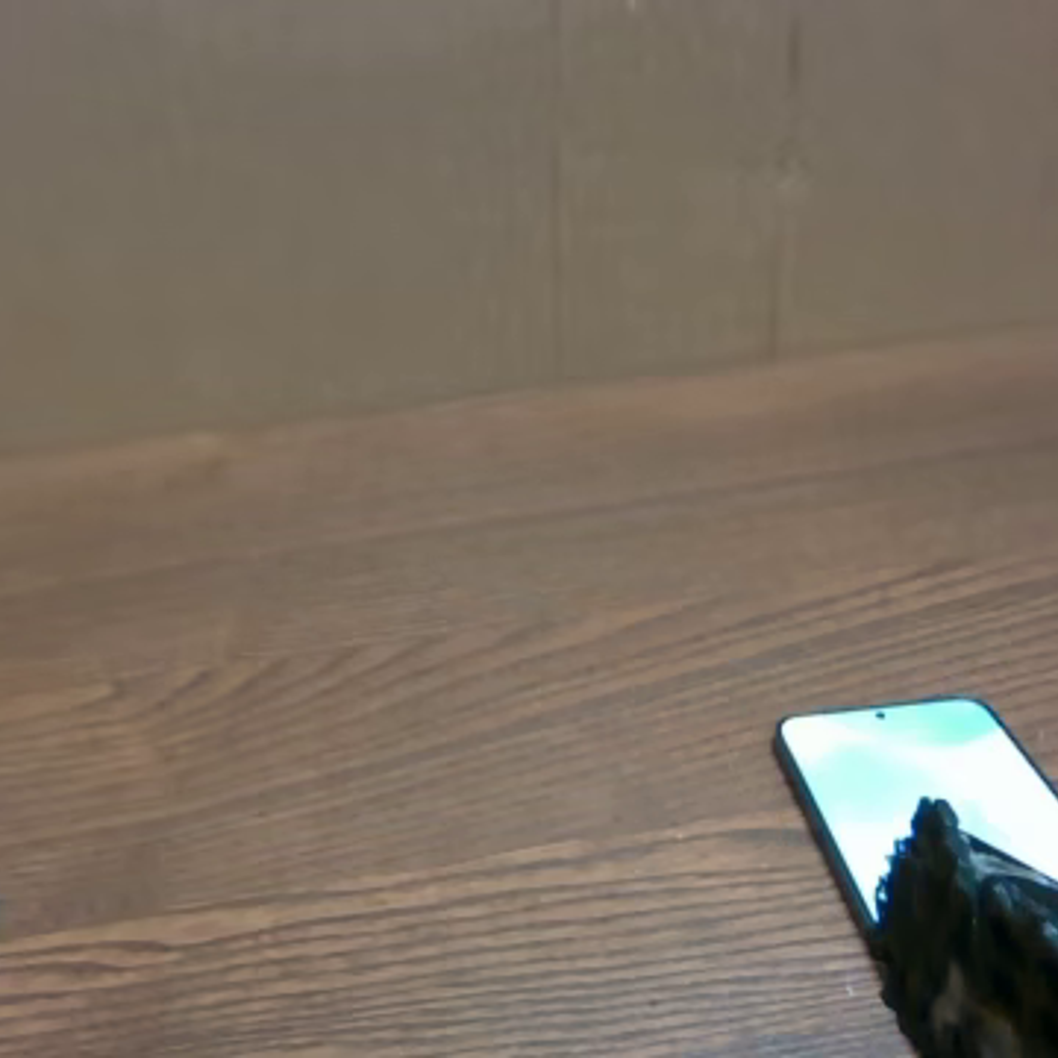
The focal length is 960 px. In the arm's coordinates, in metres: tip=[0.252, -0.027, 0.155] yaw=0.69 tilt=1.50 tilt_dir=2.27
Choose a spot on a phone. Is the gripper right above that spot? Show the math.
Phone: at (874, 759)
Where the gripper would land: below the image
Gap right in the image ≈ 0.131 m
Gap up in the image ≈ 0.170 m
Image right, in the arm's axes = (cos(yaw), sin(yaw)) = (cos(0.69), sin(0.69)) = (0.771, 0.637)
Image up, in the arm's axes = (-sin(yaw), cos(yaw)) = (-0.637, 0.771)
Move = gap right × image right + gap up × image up = 0.131 × (0.771, 0.637) + 0.170 × (-0.637, 0.771) = (-0.007, 0.215) m
Target = tip + move = (0.252, -0.027) + (-0.007, 0.215) = (0.245, 0.188) m
Length of the move = √((-0.007)² + 0.215²) = 0.215 m
Lined up (within 0.02 m)? 0.215 ≥ 0.02, so no
